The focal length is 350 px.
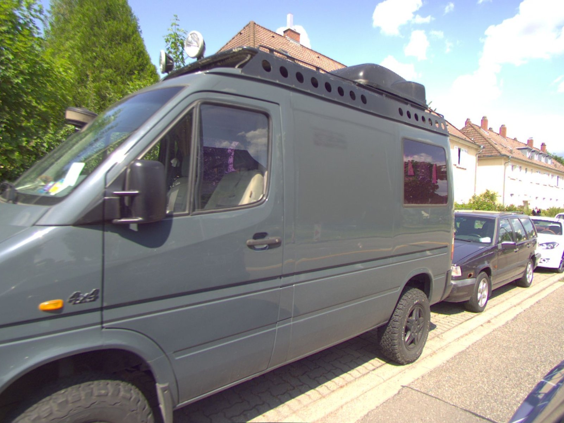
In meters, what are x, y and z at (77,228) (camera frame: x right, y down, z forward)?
(-0.89, 0.07, 1.49)

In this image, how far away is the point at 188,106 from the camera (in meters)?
1.87

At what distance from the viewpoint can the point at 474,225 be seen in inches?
309

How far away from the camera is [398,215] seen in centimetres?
315

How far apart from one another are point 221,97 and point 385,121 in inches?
65.3

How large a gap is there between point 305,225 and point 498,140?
42.9m

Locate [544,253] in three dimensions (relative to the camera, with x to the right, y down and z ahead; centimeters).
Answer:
(559, 86, 766)

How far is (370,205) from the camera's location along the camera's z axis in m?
2.90

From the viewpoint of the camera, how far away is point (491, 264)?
5305mm

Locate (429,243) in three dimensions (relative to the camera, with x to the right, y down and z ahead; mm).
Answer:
(1484, 311, 3581)

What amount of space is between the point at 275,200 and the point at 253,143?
50 centimetres

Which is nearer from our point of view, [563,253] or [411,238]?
[411,238]

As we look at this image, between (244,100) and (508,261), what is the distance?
570cm

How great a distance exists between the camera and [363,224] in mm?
2800

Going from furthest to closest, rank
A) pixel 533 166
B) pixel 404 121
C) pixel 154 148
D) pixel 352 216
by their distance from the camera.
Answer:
pixel 533 166 > pixel 404 121 > pixel 352 216 > pixel 154 148

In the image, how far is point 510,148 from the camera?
3754 cm

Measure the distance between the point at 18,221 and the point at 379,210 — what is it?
7.99 feet

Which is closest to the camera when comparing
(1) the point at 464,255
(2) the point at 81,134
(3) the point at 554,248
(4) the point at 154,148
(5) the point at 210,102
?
(4) the point at 154,148

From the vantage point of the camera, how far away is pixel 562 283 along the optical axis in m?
7.78

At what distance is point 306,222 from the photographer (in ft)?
7.68

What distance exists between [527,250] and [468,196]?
2399 centimetres

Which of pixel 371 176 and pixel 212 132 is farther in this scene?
pixel 371 176

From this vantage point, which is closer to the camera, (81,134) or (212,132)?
(212,132)
